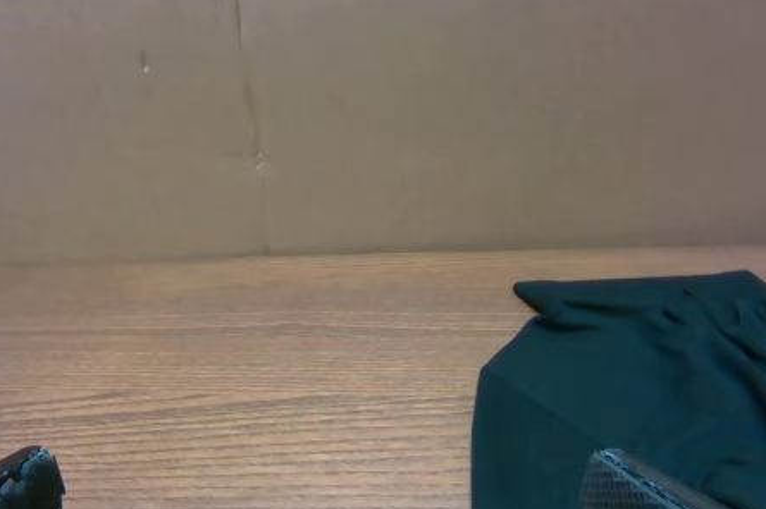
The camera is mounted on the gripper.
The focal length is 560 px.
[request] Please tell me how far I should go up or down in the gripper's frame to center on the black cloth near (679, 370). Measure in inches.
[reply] down: 6.0
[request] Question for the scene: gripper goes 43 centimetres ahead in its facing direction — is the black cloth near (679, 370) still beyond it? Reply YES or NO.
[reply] NO.
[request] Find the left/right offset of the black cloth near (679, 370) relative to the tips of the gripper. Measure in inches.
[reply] right: 9.9
